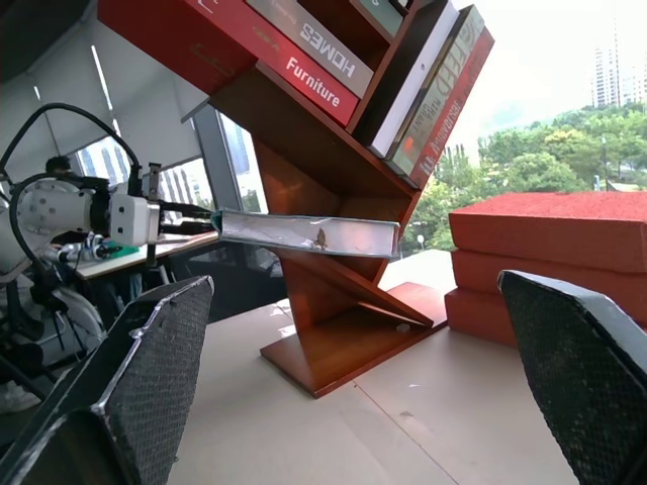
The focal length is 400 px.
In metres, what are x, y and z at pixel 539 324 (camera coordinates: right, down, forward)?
(0.046, 0.017, 0.083)

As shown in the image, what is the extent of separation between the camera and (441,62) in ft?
1.339

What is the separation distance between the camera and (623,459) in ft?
0.199

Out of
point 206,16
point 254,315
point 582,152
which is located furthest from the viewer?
point 582,152

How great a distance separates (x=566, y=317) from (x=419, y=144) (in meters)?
0.371

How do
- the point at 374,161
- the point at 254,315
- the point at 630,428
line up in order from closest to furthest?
the point at 630,428, the point at 374,161, the point at 254,315

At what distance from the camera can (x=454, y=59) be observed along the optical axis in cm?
41.3

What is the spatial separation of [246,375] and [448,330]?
10.34 inches

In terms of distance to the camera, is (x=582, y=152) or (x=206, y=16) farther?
(x=582, y=152)

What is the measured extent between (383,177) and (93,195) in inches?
11.90

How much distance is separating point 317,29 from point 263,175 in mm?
216

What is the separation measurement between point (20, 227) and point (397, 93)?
0.404 m

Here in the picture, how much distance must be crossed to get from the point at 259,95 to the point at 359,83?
98mm

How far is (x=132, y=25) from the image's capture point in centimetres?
35.0

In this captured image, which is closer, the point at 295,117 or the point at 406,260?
the point at 295,117

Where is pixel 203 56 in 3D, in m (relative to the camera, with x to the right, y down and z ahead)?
(-0.105, -0.171, 0.361)

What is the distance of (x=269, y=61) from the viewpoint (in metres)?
0.339

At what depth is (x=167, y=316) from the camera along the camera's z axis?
7.5cm

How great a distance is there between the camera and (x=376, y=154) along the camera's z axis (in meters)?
0.411

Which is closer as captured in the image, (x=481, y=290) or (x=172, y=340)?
(x=172, y=340)

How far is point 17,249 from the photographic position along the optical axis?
404 millimetres

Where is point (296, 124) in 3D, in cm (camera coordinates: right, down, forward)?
(-2.3, -12.1, 40.6)

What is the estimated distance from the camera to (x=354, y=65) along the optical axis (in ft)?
1.250
